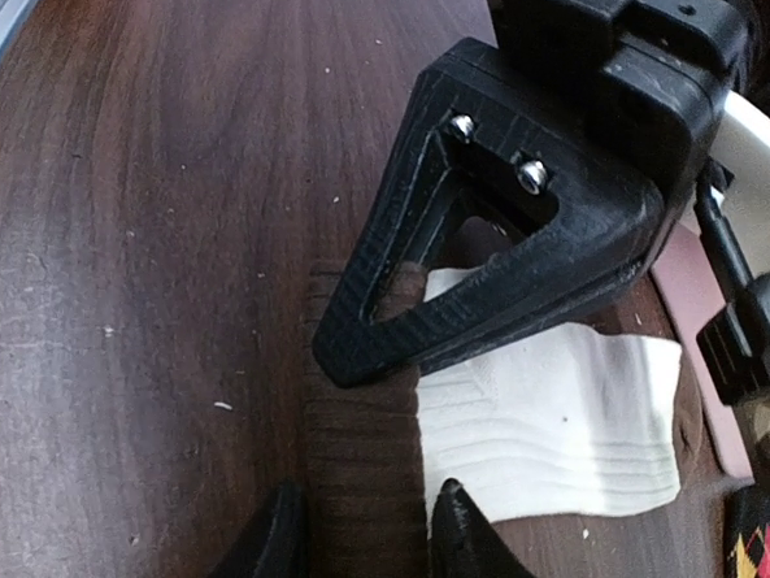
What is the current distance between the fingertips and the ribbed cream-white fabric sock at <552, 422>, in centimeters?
8.0
